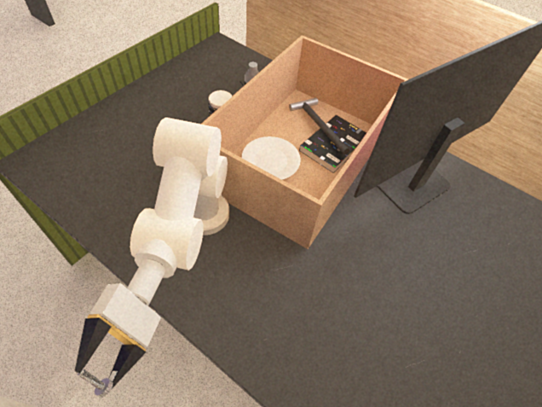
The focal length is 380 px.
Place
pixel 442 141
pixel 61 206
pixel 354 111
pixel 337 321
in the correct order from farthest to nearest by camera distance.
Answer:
pixel 354 111
pixel 61 206
pixel 442 141
pixel 337 321

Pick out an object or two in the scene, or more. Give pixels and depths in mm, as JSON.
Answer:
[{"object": "hammer", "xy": [319, 122], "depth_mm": 1322}, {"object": "monitor", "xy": [441, 114], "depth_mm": 945}, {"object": "book", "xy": [327, 149], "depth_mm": 1267}, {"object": "bolt", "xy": [99, 385], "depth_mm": 602}]

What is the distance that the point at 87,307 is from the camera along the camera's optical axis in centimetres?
164.4

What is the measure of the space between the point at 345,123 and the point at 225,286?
72.6 centimetres

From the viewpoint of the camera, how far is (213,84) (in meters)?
1.473

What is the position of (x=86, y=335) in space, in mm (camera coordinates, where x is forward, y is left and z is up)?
(604, 295, -211)

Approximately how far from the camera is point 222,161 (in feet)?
3.062

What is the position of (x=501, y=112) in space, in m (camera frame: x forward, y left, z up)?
(1.360, -0.830, 0.328)

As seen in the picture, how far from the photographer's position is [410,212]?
116.8cm

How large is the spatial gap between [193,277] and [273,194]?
1.008 feet

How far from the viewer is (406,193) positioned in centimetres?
120.9

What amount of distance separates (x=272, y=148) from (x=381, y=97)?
0.415m

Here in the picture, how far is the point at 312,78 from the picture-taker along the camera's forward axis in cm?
140.0

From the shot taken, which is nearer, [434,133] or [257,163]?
[434,133]

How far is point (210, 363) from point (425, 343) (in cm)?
92.7

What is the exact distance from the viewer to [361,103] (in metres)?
1.357

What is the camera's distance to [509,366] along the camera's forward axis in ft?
3.046
